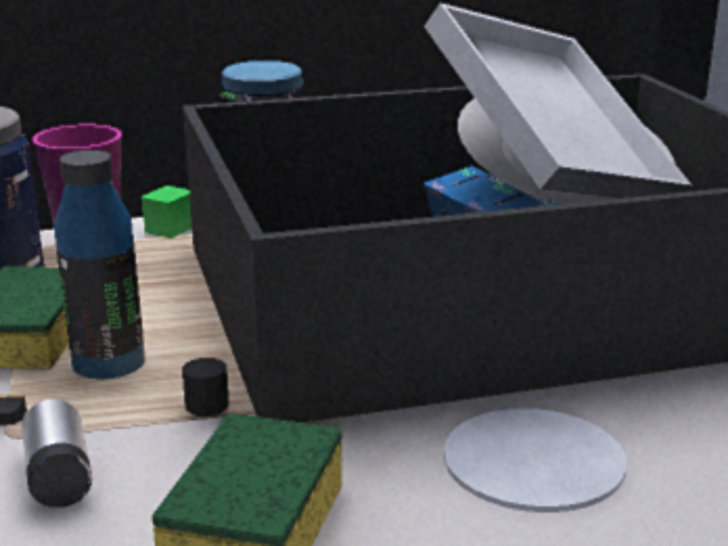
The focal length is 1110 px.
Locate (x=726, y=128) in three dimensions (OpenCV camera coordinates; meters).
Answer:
(0.275, -0.109, 0.846)

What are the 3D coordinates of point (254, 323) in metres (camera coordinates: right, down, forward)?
(-0.063, 0.029, 0.635)

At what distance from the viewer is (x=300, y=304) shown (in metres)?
0.631

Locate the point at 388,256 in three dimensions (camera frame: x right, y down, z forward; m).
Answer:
(0.014, -0.009, 0.634)

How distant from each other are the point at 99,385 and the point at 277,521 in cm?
23.9

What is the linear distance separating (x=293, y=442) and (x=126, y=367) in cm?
18.7

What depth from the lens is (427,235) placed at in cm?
63.6

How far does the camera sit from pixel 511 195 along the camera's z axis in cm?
79.0

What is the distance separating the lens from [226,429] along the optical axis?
583mm

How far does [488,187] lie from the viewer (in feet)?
2.713

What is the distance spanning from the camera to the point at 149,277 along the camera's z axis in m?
0.866

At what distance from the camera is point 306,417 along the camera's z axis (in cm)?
66.0

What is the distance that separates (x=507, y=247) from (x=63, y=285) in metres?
0.277

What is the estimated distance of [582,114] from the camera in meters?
0.800

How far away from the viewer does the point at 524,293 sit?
669 millimetres
